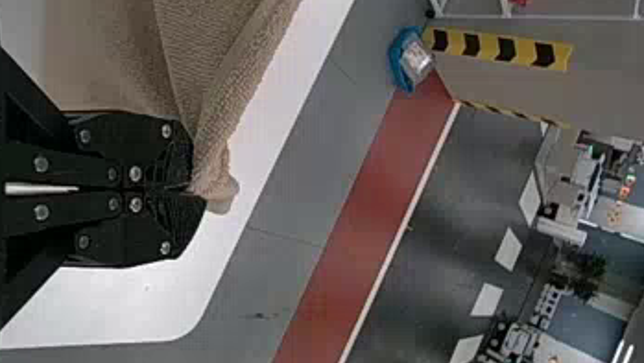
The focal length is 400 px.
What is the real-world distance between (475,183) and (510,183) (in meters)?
1.427

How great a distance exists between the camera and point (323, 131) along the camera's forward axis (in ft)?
6.372

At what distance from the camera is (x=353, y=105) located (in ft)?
6.750

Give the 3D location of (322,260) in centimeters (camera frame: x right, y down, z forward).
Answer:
(0.3, 45.9, 231.6)

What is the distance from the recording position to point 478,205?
14.514ft

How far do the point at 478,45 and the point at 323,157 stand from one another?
104.4 cm

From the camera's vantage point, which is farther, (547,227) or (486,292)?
(547,227)

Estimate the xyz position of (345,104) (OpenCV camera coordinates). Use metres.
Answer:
(0.123, -0.387, 2.008)

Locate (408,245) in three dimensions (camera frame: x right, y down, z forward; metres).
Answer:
(0.714, 0.530, 3.251)

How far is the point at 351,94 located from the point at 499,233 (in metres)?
4.589

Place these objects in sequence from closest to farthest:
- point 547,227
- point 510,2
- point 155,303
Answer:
point 155,303, point 510,2, point 547,227

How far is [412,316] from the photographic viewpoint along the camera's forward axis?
387.2 cm

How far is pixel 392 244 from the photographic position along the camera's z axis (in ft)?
9.770

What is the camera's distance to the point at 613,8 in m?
1.783

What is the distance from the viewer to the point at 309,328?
2.456 metres

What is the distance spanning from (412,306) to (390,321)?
15.85 inches

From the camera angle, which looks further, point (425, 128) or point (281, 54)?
point (425, 128)

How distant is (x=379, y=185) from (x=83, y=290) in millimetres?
2208

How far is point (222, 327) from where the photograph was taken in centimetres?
185.7

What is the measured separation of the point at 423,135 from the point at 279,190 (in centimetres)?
136.6

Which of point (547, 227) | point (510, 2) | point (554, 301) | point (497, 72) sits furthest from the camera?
point (554, 301)

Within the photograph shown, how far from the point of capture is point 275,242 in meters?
1.950

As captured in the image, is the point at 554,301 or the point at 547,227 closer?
the point at 547,227
